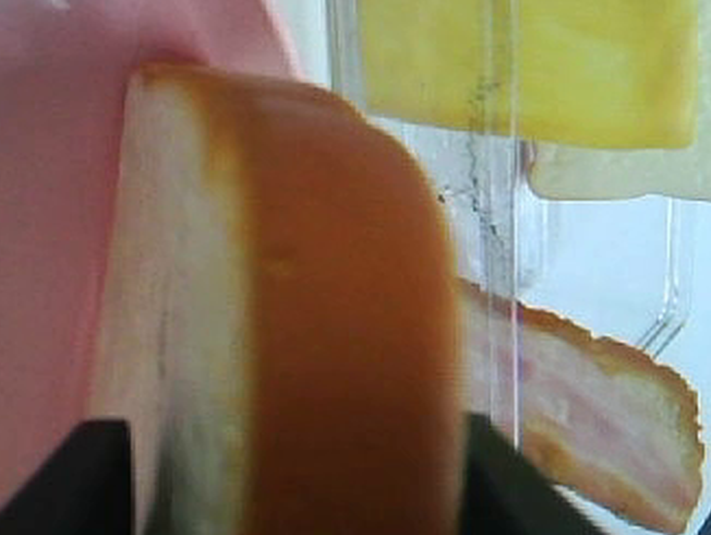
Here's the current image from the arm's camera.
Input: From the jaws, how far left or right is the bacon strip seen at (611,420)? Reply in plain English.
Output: Compared with the fingertips, the bacon strip seen at (611,420) sits off to the side by 7.8 cm to the right.
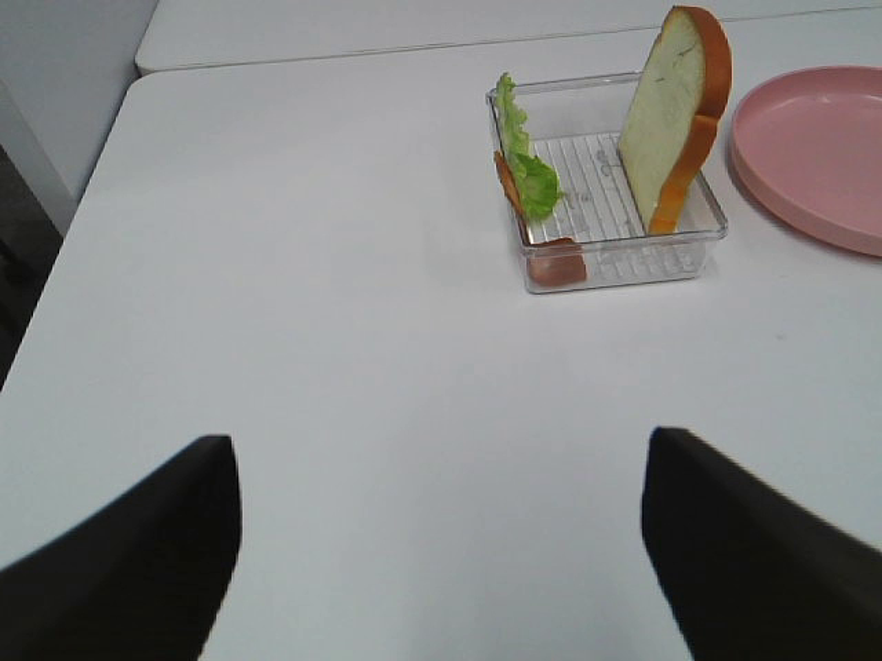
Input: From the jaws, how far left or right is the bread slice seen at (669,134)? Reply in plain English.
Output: Compared with the fingertips, the bread slice seen at (669,134) sits off to the side by 16.2 cm to the right.
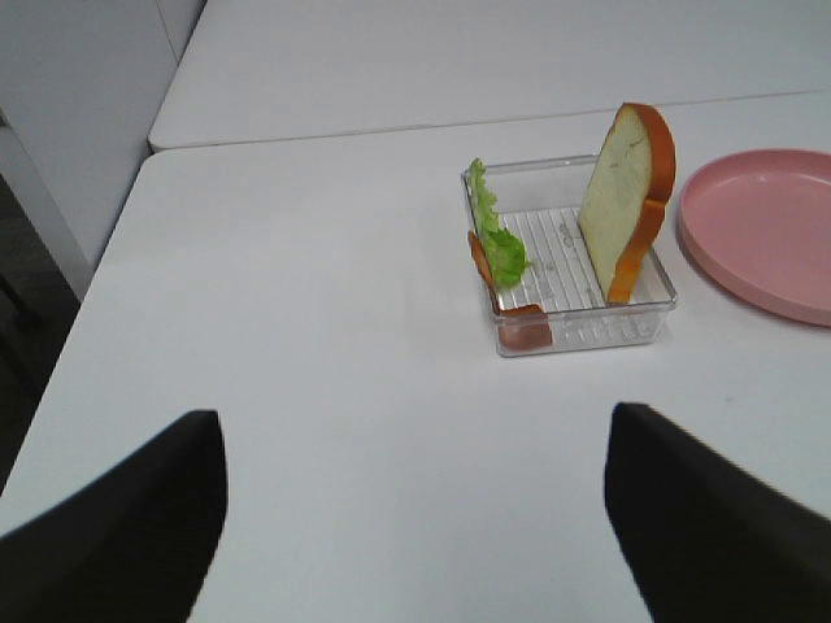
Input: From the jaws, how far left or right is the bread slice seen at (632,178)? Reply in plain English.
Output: Compared with the fingertips, the bread slice seen at (632,178) sits off to the side by 16.8 cm to the right.
